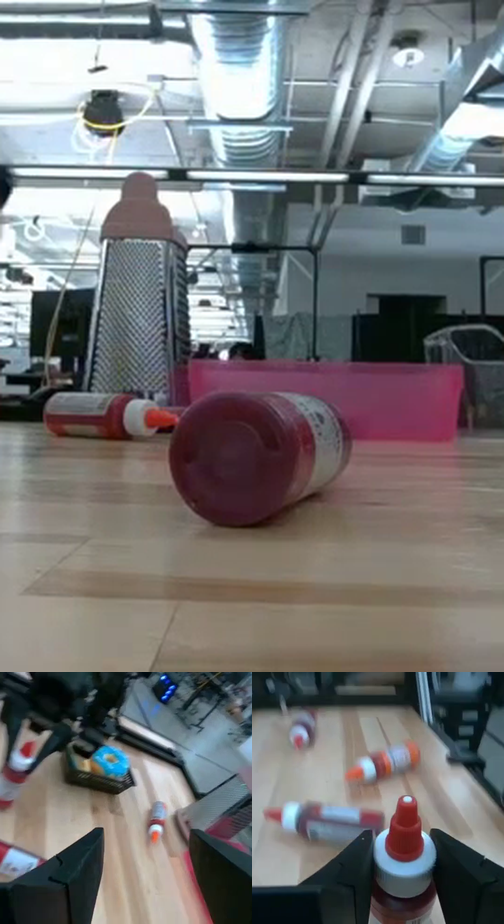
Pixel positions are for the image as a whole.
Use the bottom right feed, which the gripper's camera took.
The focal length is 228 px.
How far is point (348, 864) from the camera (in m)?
0.070
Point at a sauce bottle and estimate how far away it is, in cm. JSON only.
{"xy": [404, 883], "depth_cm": 9.0}
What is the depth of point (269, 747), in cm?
38.3
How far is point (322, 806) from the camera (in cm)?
21.7
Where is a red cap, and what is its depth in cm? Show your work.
Location: (404, 829)
Endpoints: (404, 795), (404, 861)
Apparent size = 861 - 795 = 66 px
Physical size ≈ 2.6 cm
Depth = focal length × physical size / apparent size = 228 × 2.6 / 66 = 9.0 cm
